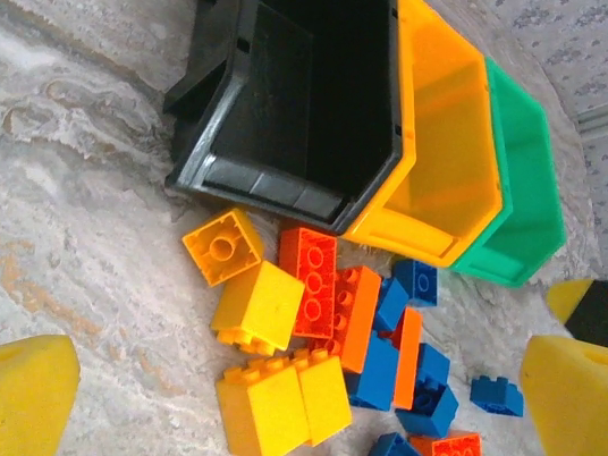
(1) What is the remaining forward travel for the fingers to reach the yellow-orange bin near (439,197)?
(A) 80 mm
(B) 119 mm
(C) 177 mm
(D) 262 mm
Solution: D
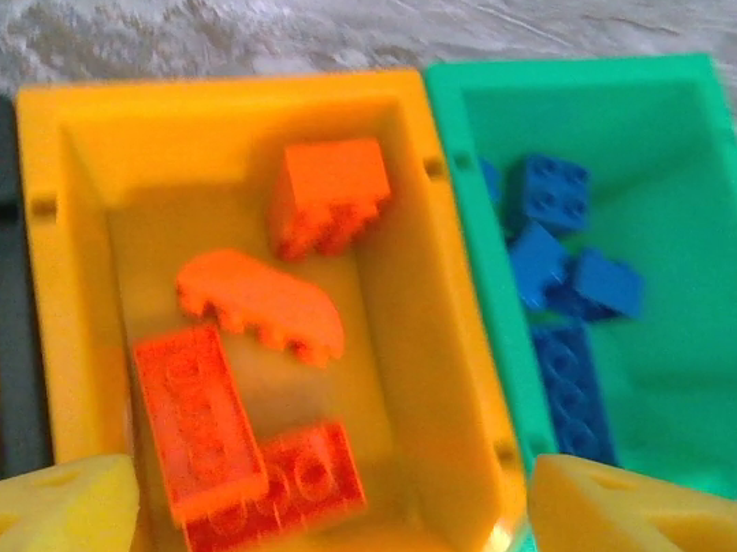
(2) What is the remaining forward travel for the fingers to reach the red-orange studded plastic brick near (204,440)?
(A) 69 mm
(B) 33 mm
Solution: A
